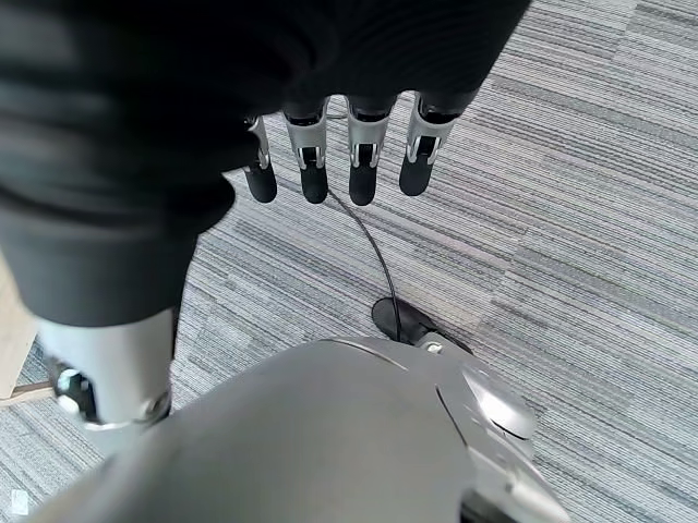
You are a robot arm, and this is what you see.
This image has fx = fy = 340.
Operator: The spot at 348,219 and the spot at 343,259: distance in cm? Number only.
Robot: 7.0
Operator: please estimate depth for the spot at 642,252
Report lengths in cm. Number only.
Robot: 48.0
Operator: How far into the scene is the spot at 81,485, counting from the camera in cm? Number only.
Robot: 7.1
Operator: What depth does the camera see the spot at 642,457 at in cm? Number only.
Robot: 46.6
